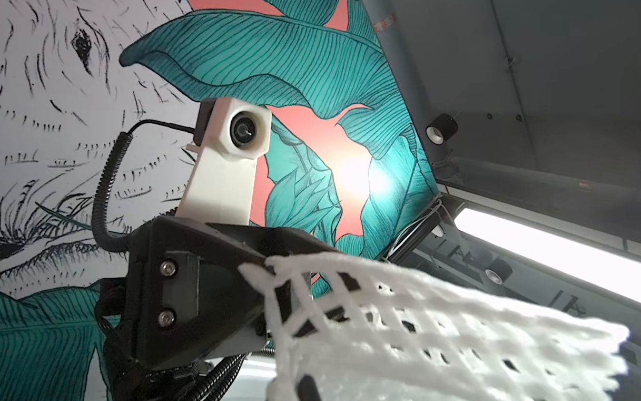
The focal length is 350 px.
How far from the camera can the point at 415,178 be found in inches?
34.47

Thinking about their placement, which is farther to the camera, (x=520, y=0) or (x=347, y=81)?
(x=520, y=0)

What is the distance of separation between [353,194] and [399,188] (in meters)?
0.129

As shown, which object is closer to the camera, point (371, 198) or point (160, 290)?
point (160, 290)

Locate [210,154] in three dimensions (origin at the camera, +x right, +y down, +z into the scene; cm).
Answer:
(-6.7, -2.6, 20.9)

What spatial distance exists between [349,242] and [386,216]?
112mm

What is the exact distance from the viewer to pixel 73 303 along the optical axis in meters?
0.582

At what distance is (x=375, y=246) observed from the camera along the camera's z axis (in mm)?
871

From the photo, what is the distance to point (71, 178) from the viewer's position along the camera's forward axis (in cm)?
54.1

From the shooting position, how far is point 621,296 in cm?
60.4

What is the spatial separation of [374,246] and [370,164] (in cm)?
19.1

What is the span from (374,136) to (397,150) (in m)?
0.075

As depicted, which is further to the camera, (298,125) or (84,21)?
(298,125)

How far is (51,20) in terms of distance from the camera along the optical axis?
1.599 ft

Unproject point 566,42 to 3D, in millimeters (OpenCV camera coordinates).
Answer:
(1568, -949, 2398)

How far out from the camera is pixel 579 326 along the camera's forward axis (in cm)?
10.2

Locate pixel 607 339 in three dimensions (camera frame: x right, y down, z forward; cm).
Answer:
(7.2, 3.3, 9.7)

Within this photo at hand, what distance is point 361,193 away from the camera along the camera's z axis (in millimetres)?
810

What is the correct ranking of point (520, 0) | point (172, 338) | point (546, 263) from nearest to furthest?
point (172, 338), point (546, 263), point (520, 0)

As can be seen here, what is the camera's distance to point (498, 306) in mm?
105

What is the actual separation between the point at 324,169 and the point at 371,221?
181 millimetres

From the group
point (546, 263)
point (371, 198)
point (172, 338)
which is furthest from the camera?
point (371, 198)

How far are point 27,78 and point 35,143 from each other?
0.090 metres
